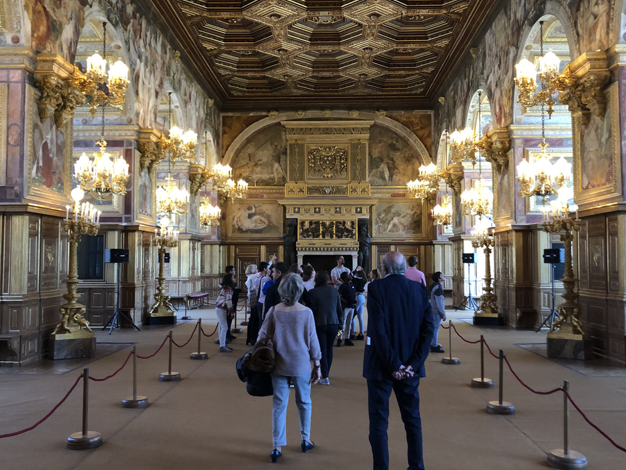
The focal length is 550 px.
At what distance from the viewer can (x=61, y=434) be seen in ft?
18.3

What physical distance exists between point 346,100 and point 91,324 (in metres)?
17.1

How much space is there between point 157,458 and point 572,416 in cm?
454

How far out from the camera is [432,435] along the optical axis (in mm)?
5571

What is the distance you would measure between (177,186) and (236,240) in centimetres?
812

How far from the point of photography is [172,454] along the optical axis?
198 inches

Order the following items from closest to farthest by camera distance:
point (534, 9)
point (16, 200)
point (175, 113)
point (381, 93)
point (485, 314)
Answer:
point (16, 200) → point (534, 9) → point (485, 314) → point (175, 113) → point (381, 93)

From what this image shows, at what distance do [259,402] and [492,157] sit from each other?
36.0 ft

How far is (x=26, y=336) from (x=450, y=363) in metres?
7.23

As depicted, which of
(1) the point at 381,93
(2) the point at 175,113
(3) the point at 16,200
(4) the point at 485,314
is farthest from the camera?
(1) the point at 381,93

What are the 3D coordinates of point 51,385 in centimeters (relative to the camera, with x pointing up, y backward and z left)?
(-212, -777, 368)

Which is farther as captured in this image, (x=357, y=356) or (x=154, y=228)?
(x=154, y=228)

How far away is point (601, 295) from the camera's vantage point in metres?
9.51

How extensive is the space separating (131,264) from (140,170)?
2593mm

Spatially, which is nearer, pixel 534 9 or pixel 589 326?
pixel 589 326

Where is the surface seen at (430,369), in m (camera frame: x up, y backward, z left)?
(-2.25, -9.15, -1.97)

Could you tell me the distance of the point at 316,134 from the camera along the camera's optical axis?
91.5 ft

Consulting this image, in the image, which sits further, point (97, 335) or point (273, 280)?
point (97, 335)

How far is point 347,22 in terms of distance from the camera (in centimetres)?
1876

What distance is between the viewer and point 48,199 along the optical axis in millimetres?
10033

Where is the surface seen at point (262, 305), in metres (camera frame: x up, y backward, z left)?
(-1.32, -10.28, 0.95)

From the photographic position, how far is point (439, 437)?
18.0 ft

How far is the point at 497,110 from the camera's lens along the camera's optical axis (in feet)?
50.6
